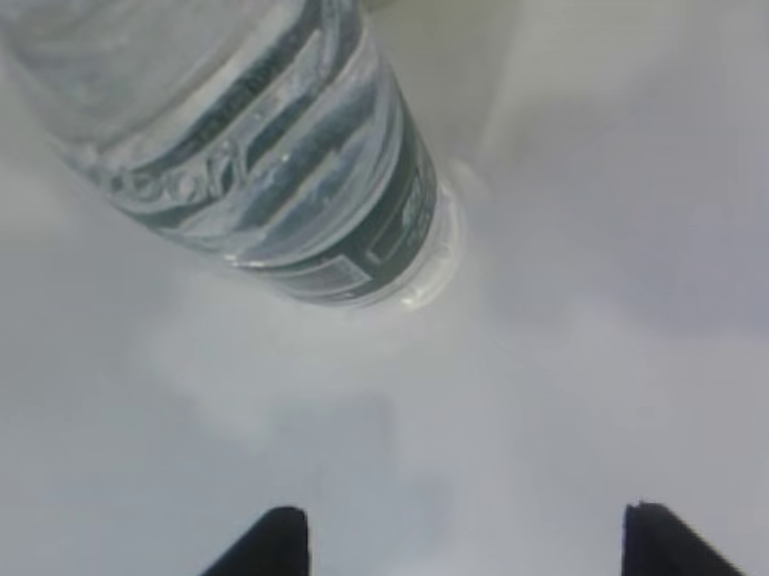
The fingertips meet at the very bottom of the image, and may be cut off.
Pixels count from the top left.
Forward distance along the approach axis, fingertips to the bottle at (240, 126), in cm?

Roughly 2.7 cm ahead of the tips.

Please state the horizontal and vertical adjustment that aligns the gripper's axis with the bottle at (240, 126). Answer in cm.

It's 3.6 cm to the left and 6.2 cm up in the gripper's frame.

